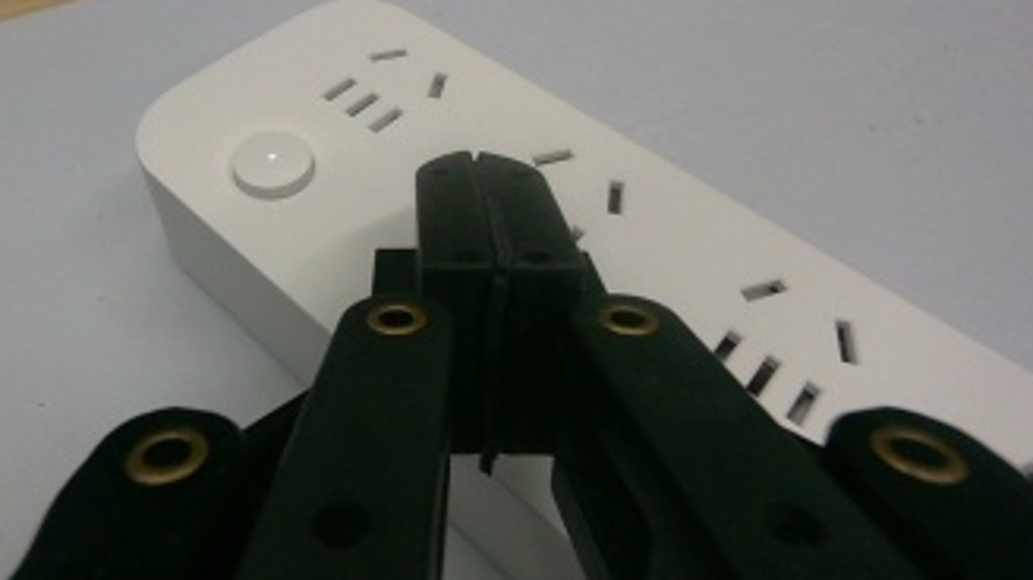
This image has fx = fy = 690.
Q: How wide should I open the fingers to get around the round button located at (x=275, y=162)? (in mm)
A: About 14 mm.
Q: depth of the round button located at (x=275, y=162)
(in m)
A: About 0.122 m.
